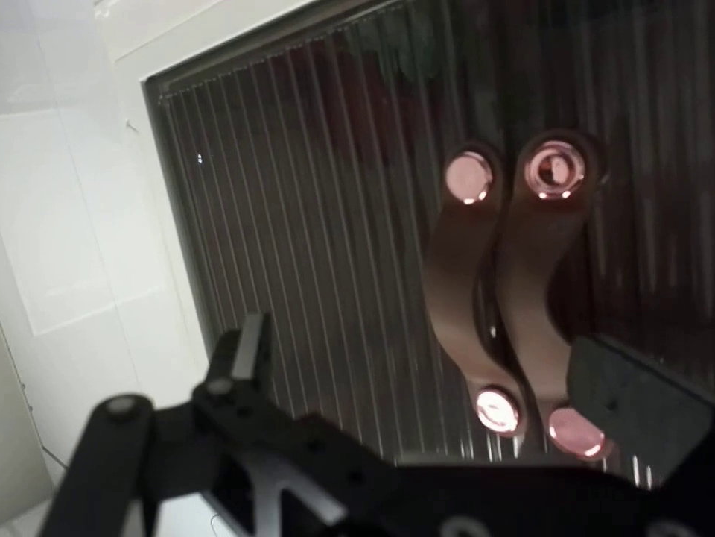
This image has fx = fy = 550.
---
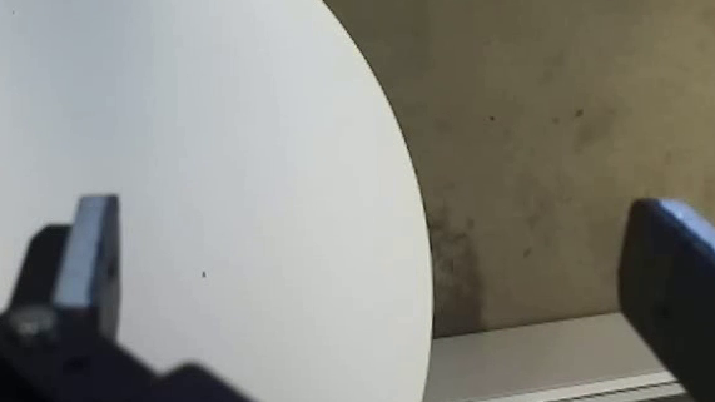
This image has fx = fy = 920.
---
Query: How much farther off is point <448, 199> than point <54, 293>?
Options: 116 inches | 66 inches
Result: 66 inches
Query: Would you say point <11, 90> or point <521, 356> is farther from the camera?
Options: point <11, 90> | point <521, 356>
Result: point <521, 356>
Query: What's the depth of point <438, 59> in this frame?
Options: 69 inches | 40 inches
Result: 69 inches
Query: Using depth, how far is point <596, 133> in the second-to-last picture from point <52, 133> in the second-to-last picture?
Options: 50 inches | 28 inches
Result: 50 inches
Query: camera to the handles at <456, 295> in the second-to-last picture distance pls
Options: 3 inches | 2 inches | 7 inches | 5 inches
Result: 7 inches
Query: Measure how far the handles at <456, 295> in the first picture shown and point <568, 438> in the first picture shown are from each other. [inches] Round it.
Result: 2 inches
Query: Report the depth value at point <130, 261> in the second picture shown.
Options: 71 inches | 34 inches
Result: 34 inches
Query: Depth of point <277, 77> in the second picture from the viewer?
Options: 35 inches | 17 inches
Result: 35 inches
